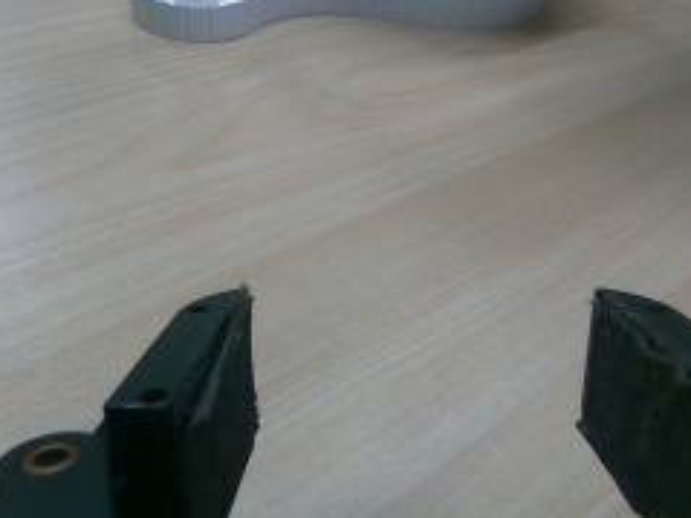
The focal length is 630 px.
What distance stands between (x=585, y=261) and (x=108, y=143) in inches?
6.54

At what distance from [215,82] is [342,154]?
0.218 feet

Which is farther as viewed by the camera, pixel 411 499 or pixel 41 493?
pixel 411 499

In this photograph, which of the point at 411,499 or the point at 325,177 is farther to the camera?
the point at 325,177

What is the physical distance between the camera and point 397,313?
17.7 cm

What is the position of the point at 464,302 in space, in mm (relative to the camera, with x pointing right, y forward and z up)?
(35, 183, -13)

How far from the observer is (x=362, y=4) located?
1.031 feet

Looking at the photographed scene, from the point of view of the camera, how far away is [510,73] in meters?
0.29

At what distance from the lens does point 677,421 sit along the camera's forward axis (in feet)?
0.24

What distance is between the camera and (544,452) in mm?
149

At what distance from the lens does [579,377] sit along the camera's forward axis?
167mm

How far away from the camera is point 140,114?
23.6 centimetres

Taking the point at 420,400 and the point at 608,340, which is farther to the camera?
the point at 420,400

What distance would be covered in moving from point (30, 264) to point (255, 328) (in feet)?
0.22

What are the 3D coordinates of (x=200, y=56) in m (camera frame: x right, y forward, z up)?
(-0.061, 0.272, 0.085)

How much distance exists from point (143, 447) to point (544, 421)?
0.378 feet

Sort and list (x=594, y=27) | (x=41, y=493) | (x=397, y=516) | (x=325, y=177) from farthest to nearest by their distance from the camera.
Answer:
1. (x=594, y=27)
2. (x=325, y=177)
3. (x=397, y=516)
4. (x=41, y=493)

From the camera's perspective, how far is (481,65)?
0.30 m

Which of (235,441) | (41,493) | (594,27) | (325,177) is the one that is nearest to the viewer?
(41,493)

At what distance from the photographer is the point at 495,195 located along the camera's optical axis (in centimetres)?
22.4

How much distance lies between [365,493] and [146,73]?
0.632 ft

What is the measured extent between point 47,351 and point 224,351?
0.09 meters

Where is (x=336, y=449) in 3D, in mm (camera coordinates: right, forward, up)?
(-2, 144, -44)
